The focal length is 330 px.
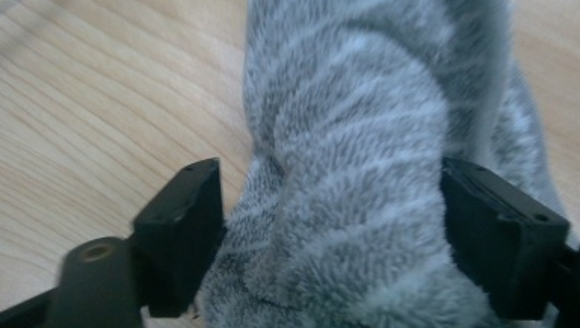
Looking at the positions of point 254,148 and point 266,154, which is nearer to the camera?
point 266,154

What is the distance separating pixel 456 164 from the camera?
3.51 inches

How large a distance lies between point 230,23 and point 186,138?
5.7 centimetres

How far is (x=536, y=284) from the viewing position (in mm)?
64

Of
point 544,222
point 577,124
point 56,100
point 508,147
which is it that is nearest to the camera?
point 544,222

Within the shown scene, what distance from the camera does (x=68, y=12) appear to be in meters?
0.16

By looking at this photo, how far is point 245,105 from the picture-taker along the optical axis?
0.360ft

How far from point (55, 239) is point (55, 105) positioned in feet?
0.20

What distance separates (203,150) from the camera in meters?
0.14

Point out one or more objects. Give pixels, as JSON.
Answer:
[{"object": "sock", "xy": [345, 130]}]

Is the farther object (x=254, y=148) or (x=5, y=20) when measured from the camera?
(x=5, y=20)

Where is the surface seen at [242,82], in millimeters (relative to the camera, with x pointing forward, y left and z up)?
(144, 21, 36)

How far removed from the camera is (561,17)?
13.8cm

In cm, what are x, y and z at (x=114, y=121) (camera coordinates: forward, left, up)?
(14.6, 7.7, 1.9)

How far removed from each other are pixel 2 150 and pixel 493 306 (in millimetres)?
191

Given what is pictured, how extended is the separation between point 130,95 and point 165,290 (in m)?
0.11

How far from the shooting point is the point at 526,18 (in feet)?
0.46

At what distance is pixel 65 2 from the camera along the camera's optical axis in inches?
6.39
